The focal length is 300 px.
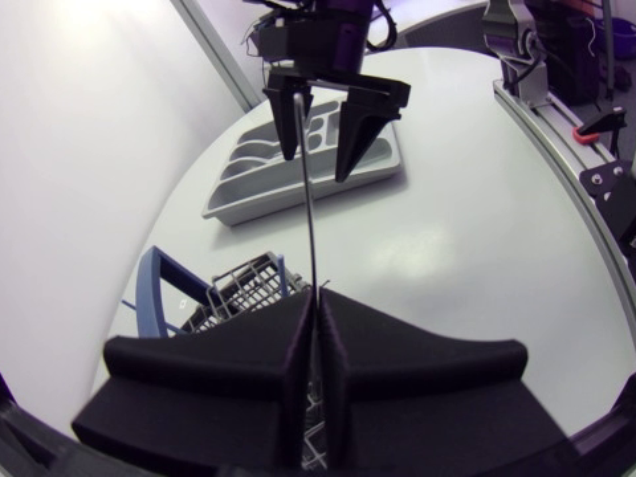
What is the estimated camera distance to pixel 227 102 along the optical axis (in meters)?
1.26

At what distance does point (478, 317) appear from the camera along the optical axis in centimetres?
26.6

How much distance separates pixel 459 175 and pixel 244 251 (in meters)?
0.36

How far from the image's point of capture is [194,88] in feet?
3.44

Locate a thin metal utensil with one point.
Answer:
[305,199]

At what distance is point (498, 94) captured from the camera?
41.9 cm

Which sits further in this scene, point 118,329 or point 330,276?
point 118,329

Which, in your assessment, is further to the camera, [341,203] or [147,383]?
[341,203]

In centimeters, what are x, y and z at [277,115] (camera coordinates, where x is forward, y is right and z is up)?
(29.0, -4.2, 12.6)

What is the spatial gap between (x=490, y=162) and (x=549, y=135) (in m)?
0.10

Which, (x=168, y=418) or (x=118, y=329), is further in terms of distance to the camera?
(x=118, y=329)

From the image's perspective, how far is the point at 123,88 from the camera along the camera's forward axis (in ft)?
2.34

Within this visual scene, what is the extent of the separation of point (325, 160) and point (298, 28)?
1.070ft

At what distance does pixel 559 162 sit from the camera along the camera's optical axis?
0.915 ft

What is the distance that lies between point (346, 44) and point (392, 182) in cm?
25.2

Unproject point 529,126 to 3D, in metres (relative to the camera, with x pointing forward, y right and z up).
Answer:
(0.346, 0.319, 0.161)

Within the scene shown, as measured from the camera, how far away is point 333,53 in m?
0.22

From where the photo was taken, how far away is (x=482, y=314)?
265mm
